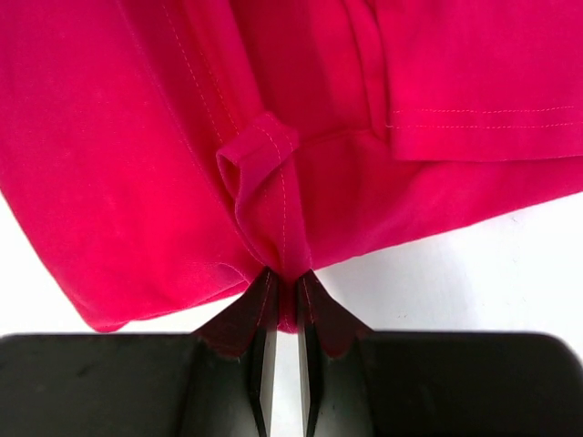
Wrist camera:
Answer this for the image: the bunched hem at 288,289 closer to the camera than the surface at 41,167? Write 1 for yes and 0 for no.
1

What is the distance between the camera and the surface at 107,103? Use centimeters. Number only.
16.9

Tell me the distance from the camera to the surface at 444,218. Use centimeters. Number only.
17.5

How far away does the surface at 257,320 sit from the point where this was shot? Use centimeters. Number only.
8.6

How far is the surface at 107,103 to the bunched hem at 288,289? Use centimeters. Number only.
12.2

